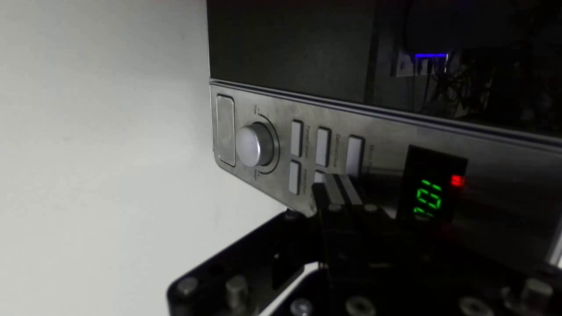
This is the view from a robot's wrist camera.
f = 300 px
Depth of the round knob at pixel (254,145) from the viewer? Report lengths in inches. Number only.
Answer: 8.2
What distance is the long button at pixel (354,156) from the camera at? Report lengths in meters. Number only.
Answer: 0.160
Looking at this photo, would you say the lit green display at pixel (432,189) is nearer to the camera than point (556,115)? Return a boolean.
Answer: False
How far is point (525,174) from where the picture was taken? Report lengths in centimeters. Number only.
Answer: 10.7
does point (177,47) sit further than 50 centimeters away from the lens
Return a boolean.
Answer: False
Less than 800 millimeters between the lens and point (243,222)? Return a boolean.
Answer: True
